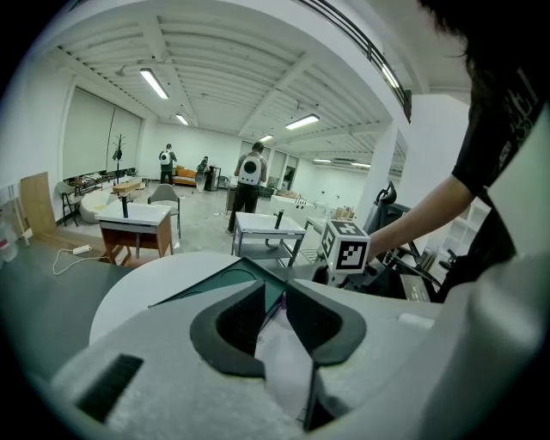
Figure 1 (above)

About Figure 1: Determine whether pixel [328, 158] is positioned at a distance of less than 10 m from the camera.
Yep.
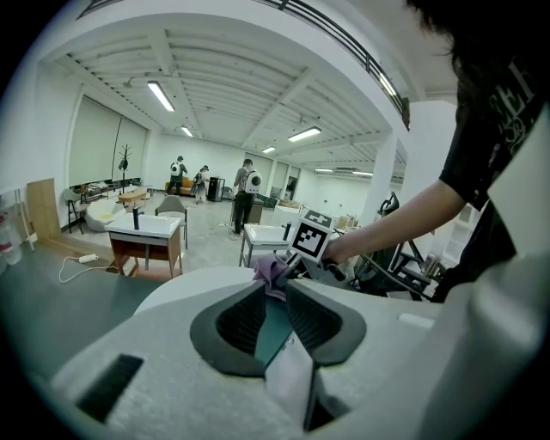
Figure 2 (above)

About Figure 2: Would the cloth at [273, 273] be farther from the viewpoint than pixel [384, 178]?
Nope.
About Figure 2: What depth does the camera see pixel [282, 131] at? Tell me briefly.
3.39 m.
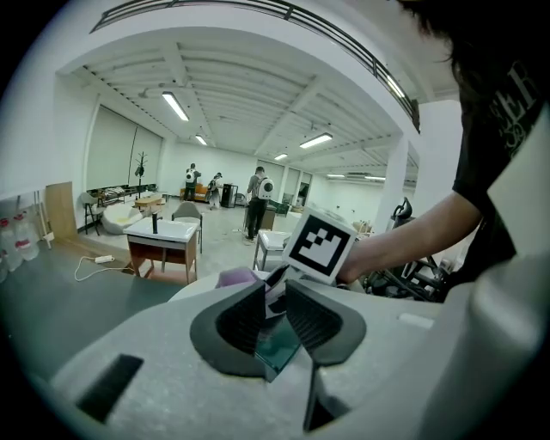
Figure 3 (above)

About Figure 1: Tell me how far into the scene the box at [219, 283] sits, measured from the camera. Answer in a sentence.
That's 0.24 m.
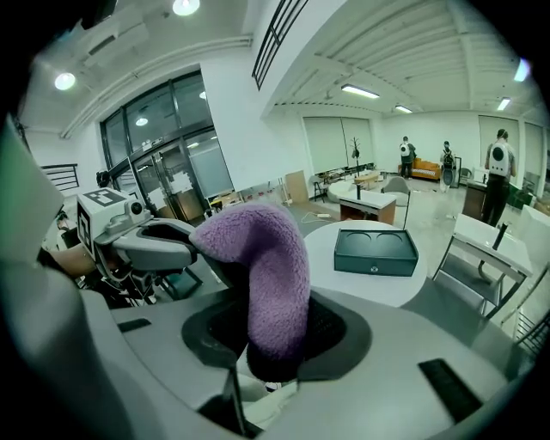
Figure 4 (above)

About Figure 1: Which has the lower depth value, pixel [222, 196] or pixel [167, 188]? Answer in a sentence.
Pixel [167, 188] is closer to the camera.
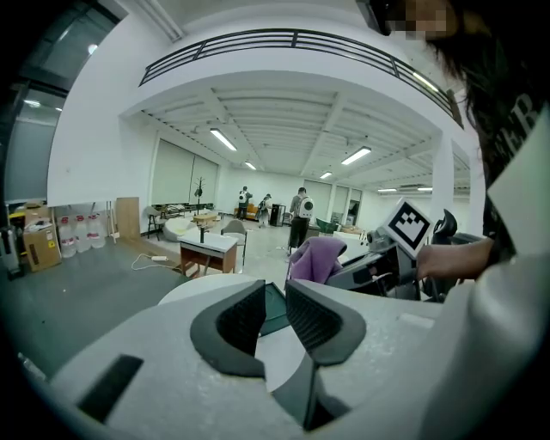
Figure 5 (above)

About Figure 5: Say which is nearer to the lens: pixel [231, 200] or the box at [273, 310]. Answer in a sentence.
The box at [273, 310] is nearer the lens.
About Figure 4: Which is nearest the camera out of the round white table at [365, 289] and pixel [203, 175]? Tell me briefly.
Closer: the round white table at [365, 289]
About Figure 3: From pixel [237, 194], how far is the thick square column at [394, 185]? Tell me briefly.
roughly 4.94 m
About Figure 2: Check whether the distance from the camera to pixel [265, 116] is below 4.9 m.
Yep.
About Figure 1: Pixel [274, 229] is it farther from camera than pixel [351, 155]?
Nope.
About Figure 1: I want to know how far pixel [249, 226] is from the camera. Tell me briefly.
About 1.15 m.
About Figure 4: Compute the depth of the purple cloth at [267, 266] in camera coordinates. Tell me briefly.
Close to 0.07 m.
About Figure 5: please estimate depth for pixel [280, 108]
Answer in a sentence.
It's roughly 1.88 m from the lens.
